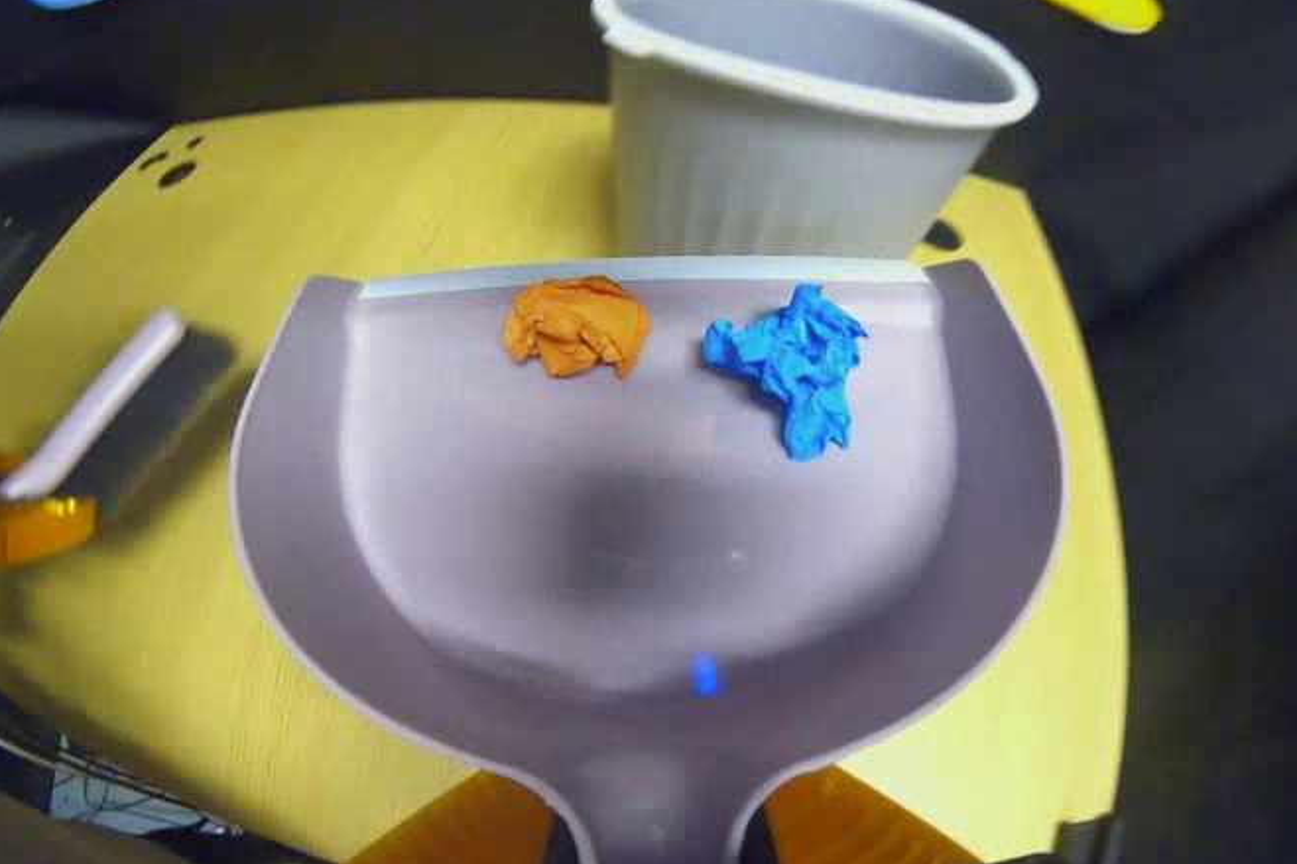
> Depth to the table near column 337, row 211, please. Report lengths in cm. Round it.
47 cm
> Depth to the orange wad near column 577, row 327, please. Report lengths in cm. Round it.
18 cm
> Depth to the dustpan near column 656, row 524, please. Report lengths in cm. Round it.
17 cm
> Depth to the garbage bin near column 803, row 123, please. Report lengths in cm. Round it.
20 cm
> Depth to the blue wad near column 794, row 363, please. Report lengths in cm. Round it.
17 cm
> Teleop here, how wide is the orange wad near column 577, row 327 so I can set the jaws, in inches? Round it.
2 in
